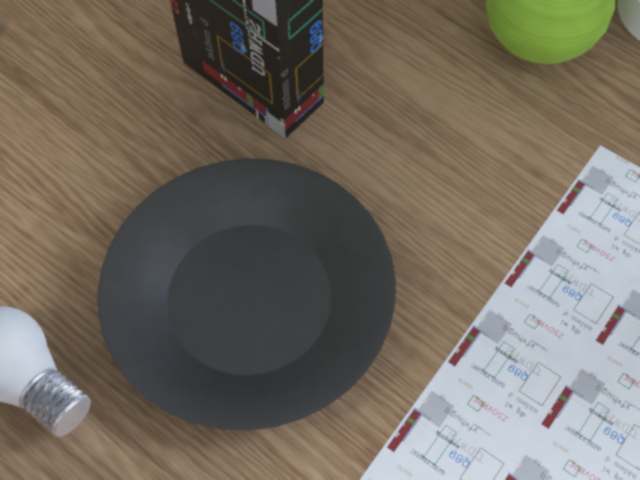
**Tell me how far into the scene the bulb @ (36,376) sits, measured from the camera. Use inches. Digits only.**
19.4

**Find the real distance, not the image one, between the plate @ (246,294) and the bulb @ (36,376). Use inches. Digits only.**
4.8

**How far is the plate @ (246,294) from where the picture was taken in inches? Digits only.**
21.6

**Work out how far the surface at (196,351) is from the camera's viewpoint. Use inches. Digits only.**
21.0

